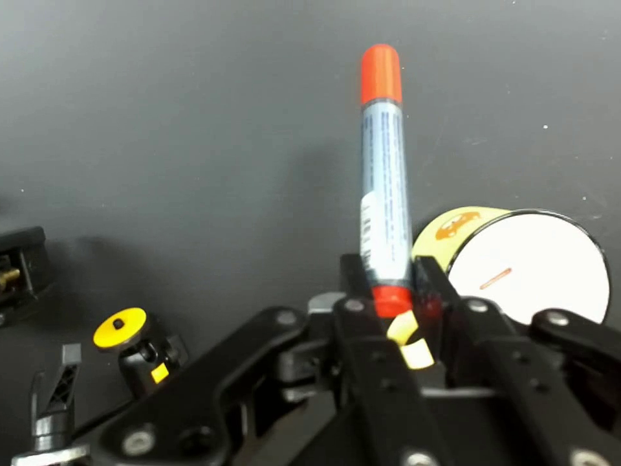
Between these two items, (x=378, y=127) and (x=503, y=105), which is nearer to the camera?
(x=378, y=127)

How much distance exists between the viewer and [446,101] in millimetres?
330

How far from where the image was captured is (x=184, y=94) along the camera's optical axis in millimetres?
316

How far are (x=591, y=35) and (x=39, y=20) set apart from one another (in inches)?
14.53

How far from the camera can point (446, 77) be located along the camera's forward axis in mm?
327

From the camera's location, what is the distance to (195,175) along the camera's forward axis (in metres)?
0.32

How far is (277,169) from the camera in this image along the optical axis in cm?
32.7

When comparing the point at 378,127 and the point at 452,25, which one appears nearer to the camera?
the point at 378,127

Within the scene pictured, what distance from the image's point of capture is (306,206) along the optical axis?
1.089 ft

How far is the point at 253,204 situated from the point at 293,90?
0.269ft

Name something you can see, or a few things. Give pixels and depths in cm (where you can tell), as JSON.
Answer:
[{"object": "cup", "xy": [530, 259]}, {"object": "marker", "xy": [387, 169], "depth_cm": 18.4}]

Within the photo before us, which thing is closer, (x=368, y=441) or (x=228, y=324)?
(x=368, y=441)

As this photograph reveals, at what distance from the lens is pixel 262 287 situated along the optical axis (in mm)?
337

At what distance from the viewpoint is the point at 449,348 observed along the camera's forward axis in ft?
0.44

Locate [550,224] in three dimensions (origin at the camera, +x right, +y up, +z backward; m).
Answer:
(0.130, 0.005, -0.258)

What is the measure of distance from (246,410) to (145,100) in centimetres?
26.6

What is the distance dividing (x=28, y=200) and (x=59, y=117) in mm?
60

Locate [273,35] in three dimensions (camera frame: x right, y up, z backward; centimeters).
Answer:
(-2.4, 13.1, -31.5)
